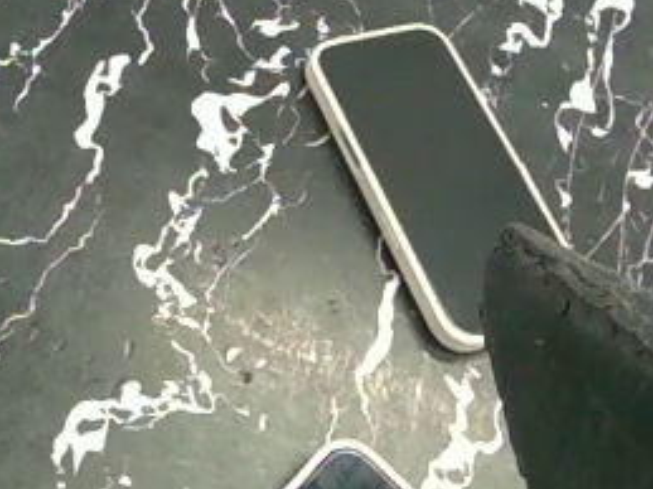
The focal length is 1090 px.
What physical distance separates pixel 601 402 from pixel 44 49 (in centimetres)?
38.5

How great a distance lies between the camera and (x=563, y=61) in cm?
55.6

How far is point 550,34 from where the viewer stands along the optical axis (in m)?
0.562

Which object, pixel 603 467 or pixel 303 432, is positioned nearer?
pixel 603 467

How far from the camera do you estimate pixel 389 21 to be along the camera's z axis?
1.739ft

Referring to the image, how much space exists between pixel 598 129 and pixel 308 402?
21.2 cm

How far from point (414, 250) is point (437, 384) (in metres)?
0.055

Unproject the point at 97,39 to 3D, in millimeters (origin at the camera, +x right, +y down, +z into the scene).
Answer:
(-102, -91, 469)

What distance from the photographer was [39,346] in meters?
0.401

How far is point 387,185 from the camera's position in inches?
18.75

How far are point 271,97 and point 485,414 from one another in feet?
0.529

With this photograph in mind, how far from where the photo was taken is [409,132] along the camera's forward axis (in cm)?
49.1

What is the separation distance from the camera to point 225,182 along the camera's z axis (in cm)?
45.9

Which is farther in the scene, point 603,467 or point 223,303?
point 223,303

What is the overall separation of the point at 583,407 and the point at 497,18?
457mm

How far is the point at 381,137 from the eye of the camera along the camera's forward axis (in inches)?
19.13

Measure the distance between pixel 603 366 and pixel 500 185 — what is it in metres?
0.384

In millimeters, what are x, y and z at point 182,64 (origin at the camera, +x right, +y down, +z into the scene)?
(-64, -80, 478)

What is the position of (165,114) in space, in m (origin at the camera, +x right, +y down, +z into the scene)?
(-0.070, -0.056, 0.464)

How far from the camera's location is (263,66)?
493mm
